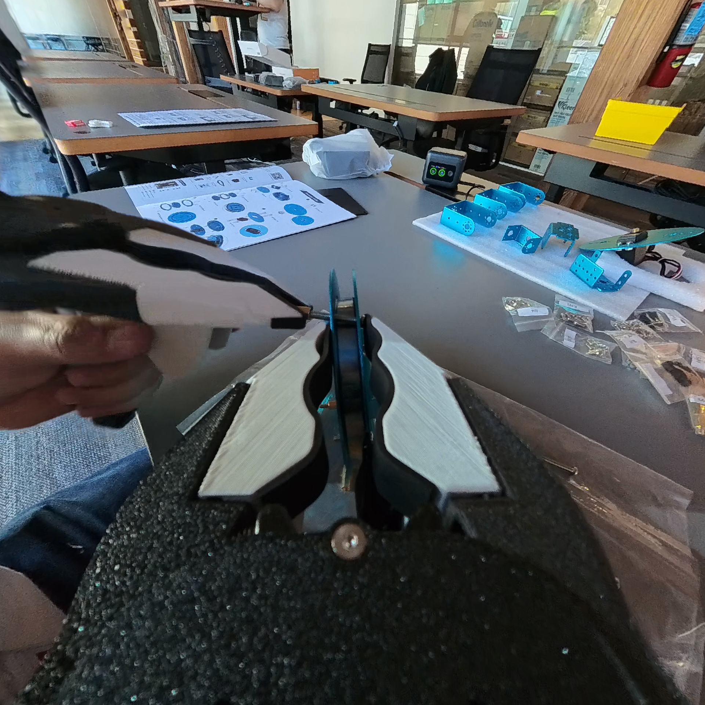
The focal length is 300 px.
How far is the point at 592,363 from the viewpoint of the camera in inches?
11.06

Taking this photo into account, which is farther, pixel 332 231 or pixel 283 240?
pixel 332 231

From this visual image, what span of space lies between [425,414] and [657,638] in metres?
0.192

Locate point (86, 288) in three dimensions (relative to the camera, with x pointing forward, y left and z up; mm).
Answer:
(106, 95, 23)

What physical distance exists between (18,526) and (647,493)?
0.577 meters

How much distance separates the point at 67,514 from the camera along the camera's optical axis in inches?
13.04

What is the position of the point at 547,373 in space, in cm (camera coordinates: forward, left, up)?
(27.0, -17.7, -1.9)

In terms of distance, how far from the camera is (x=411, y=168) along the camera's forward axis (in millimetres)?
712

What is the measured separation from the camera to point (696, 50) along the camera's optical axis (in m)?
2.683

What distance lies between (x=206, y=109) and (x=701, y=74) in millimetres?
4744

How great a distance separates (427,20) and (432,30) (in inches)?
5.06

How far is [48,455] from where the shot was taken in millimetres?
954

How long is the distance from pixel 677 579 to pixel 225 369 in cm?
32.4

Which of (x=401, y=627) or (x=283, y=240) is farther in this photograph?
(x=283, y=240)

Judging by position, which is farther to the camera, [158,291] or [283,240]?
[283,240]

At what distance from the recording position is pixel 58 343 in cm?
12.7

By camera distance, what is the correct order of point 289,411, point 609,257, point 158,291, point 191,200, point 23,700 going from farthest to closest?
point 191,200 → point 609,257 → point 158,291 → point 289,411 → point 23,700

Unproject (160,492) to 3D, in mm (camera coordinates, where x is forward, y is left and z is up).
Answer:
(63, 41, -30)

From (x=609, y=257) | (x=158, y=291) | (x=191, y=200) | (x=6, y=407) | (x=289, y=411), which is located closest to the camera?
(x=289, y=411)

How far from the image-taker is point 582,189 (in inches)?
41.91

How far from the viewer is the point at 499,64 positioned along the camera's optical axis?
2076 millimetres

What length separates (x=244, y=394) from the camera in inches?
3.52

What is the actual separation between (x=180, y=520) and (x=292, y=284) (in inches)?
12.39
